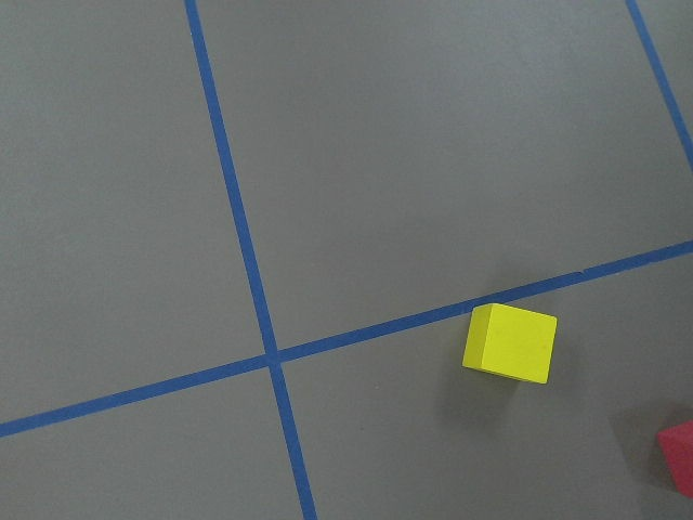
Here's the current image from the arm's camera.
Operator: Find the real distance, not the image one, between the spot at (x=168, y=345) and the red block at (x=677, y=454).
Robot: 16.1 inches
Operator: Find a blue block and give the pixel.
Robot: no blue block in view
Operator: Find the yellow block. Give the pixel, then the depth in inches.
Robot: (x=510, y=343), 14.3 inches
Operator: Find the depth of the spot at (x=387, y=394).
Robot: 15.9 inches
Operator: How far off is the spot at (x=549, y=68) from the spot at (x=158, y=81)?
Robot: 13.6 inches
